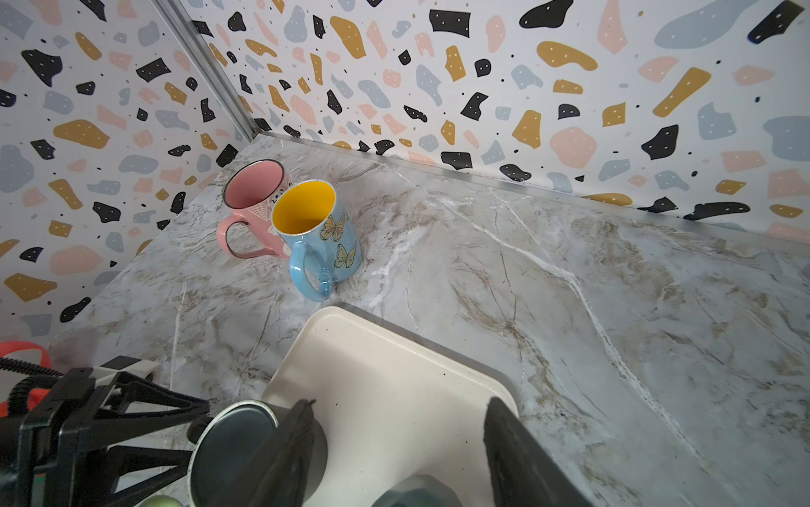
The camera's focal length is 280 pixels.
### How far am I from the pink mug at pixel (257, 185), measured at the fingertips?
approximately 41.0 centimeters

